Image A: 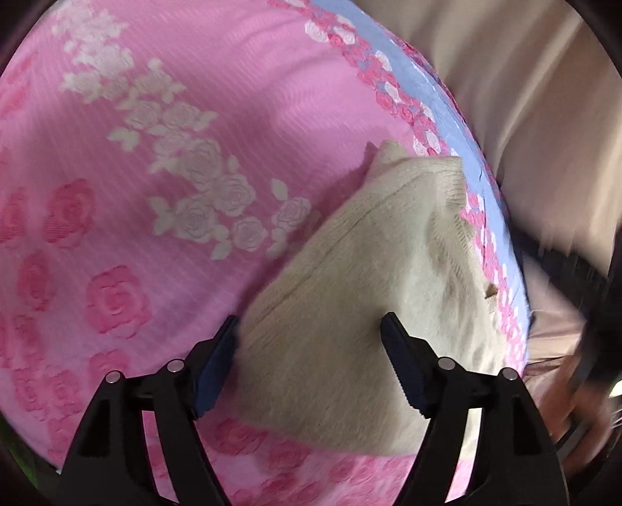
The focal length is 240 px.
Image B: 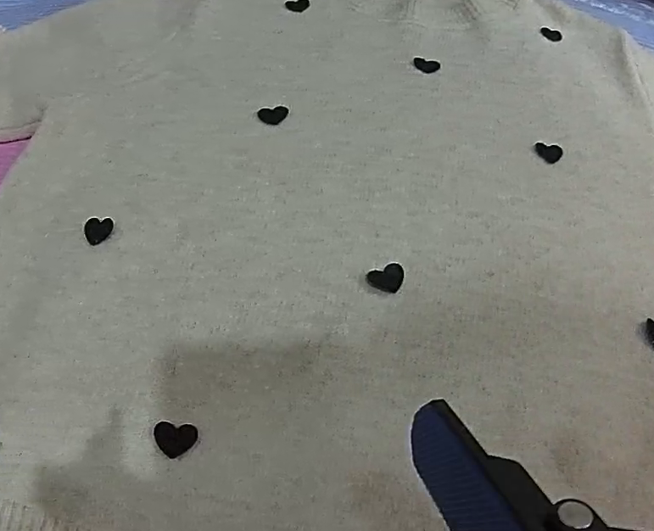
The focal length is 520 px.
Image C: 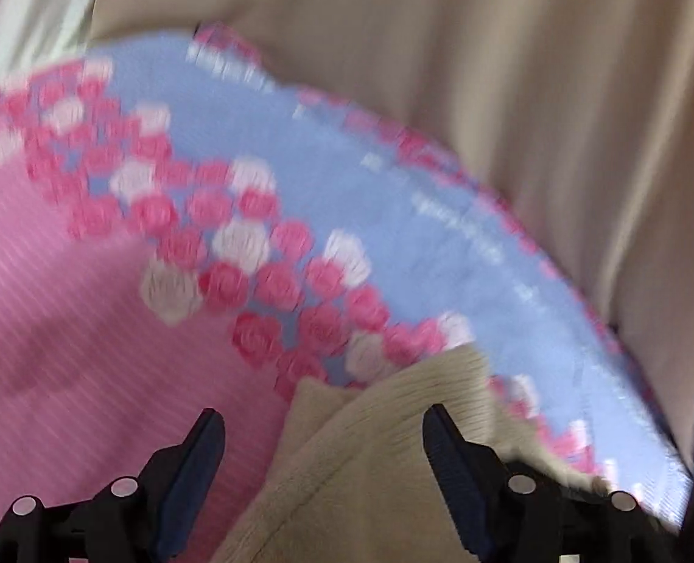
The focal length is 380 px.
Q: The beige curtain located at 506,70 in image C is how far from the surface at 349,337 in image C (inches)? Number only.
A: 12.3
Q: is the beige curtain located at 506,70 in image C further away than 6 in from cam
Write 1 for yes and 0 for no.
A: 1
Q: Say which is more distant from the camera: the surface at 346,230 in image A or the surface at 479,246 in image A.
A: surface at 479,246 in image A
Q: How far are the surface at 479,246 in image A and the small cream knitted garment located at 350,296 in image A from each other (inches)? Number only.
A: 13.4
